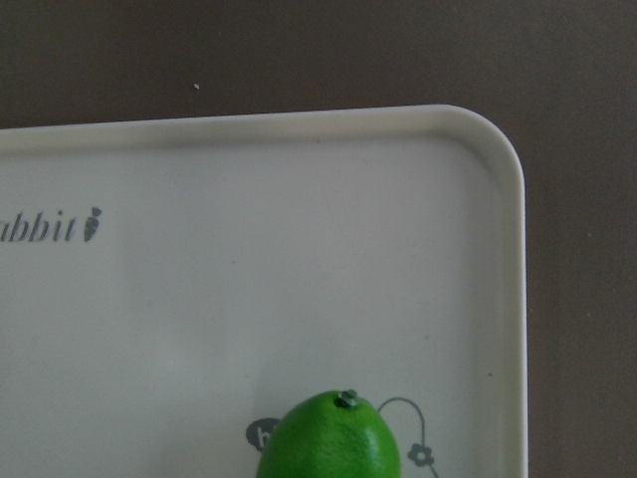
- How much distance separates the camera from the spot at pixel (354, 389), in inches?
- 8.0 inches.
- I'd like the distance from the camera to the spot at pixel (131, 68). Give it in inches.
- 8.8 inches.
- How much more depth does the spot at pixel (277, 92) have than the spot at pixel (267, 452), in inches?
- 1.4 inches.
